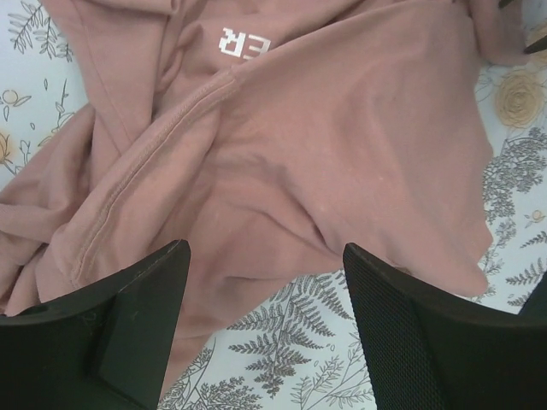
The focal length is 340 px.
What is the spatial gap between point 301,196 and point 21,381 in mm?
147

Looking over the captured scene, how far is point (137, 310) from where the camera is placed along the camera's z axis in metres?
0.093

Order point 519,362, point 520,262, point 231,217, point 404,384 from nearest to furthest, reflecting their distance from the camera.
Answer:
1. point 519,362
2. point 404,384
3. point 231,217
4. point 520,262

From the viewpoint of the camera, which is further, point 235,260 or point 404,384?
point 235,260

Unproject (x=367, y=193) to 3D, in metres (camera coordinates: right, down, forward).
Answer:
(0.056, -0.008, 0.186)

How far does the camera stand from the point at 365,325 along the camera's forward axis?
0.115 metres

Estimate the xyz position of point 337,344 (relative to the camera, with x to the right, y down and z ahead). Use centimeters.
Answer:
(5.2, 10.1, 24.8)

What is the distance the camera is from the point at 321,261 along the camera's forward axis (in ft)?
0.671

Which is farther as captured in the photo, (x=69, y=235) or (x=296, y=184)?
(x=296, y=184)

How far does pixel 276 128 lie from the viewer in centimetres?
20.1

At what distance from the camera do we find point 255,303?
8.23 inches

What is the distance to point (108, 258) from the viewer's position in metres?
0.166

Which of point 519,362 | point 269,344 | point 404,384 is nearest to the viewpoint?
point 519,362

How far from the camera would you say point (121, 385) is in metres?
0.084

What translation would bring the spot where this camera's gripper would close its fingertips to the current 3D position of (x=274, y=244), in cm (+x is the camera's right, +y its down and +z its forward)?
(0.6, 0.4, 5.1)

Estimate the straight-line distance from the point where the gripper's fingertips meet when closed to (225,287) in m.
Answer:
0.061

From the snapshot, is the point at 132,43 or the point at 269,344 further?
the point at 269,344

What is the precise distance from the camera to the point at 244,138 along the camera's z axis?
197 millimetres

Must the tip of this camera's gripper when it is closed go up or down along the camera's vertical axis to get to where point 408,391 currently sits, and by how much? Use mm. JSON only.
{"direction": "down", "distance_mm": 26}

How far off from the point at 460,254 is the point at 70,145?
0.227m

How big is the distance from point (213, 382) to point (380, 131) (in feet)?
0.659

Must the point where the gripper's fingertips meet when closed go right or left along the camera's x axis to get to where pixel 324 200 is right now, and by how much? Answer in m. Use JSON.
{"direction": "right", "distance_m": 0.033}

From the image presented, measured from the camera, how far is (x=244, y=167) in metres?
0.197

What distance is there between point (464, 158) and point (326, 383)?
0.618ft

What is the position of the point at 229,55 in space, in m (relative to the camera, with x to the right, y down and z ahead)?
(-0.020, -0.082, 0.180)

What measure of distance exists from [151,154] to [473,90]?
195 millimetres

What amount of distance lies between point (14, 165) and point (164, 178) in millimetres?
100
